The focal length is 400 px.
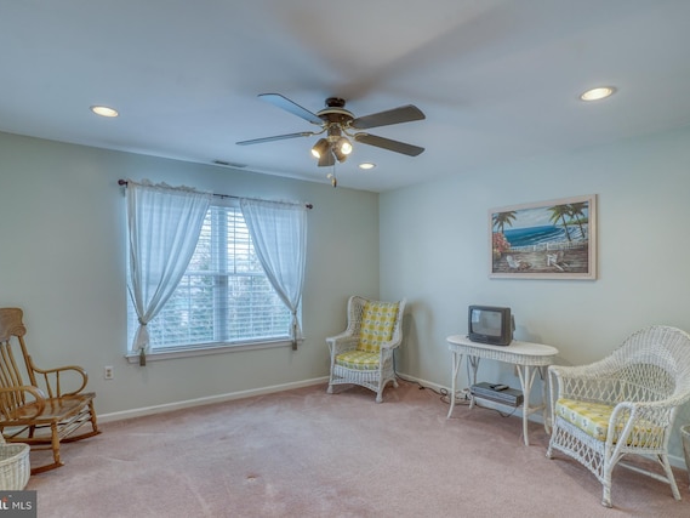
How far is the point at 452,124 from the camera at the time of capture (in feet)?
9.58

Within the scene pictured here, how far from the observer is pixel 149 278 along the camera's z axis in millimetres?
3713

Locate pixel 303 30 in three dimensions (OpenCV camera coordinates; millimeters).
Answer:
(-185, -1021, 1783)

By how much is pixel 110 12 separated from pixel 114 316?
8.99ft

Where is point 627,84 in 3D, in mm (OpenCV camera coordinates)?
(1609, -995, 2289)

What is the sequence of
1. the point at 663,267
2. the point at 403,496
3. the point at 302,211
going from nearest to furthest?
1. the point at 403,496
2. the point at 663,267
3. the point at 302,211

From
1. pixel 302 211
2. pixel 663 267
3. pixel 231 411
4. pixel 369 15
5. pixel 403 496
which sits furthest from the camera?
pixel 302 211

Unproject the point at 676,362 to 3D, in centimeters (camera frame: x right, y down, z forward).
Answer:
(217, 68, 263)

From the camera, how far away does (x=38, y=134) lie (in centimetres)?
318

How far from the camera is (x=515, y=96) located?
2461 millimetres

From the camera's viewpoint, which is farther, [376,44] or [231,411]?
[231,411]

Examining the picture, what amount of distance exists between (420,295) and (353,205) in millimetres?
1434

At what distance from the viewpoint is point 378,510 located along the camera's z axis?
7.46ft

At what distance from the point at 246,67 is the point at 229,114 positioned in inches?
27.6

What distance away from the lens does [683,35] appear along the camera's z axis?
181cm

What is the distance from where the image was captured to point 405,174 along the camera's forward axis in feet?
14.4

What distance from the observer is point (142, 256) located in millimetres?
3692

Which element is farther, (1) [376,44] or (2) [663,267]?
(2) [663,267]

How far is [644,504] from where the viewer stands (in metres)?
2.37

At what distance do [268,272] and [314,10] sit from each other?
3079 mm

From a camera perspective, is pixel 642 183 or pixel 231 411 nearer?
pixel 642 183

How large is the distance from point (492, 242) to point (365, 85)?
7.80 feet

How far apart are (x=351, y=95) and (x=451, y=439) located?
273 centimetres
